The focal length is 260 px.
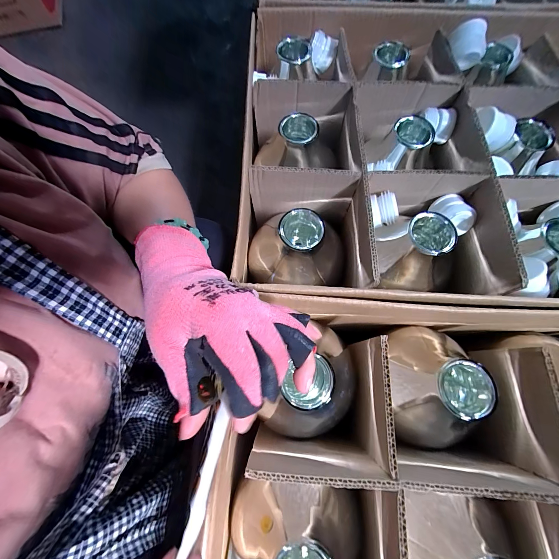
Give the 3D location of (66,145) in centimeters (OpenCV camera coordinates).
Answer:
(-16.1, -10.1, 19.8)

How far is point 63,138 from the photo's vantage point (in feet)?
0.644

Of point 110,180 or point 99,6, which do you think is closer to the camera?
point 110,180

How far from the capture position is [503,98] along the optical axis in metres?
0.359

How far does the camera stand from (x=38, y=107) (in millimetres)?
182

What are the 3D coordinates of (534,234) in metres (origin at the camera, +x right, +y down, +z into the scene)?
(0.295, -0.052, 0.304)

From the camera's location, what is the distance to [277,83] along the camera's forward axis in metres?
0.367

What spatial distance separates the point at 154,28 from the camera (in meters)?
0.910

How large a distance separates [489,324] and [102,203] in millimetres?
422

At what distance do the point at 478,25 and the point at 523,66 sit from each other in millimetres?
136

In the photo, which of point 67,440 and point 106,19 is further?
point 106,19

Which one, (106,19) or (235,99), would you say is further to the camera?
(106,19)

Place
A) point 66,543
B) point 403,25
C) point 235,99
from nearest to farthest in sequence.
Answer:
point 66,543
point 403,25
point 235,99

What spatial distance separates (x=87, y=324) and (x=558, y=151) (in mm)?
580

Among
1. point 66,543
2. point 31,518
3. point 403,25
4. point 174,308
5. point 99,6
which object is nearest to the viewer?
point 174,308

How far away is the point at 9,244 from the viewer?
16.8 cm

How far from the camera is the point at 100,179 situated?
0.232 meters

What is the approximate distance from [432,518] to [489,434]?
0.147m

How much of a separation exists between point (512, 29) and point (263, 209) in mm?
442

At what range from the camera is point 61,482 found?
200 millimetres

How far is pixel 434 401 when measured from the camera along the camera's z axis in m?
0.260

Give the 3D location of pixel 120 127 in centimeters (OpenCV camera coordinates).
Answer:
(-15.3, -14.6, 25.3)

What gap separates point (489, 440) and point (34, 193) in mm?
526
